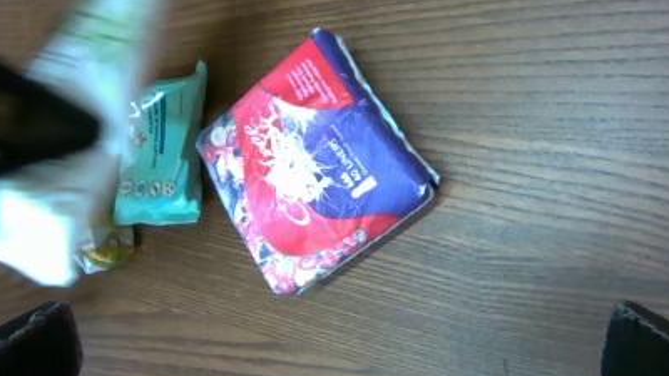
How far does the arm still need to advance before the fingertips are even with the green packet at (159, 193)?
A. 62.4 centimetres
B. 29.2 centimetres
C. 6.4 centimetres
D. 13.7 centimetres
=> B
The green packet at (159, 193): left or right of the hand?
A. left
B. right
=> A
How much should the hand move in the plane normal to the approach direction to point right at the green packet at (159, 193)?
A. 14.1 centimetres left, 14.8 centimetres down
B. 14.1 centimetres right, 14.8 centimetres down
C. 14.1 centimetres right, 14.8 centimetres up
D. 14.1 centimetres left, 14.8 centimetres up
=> A
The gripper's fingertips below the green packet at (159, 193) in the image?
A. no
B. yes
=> B
